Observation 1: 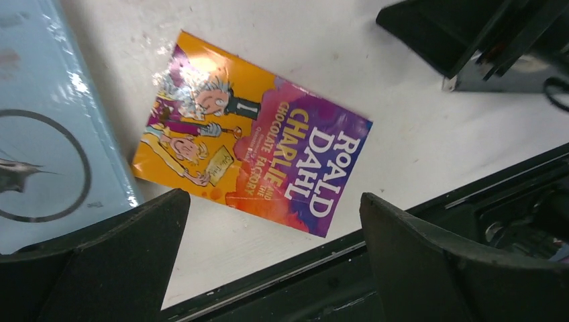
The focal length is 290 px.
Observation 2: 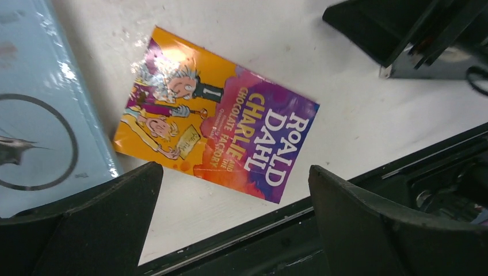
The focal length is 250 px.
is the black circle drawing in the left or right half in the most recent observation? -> left
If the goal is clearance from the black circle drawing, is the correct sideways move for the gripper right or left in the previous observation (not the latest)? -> right
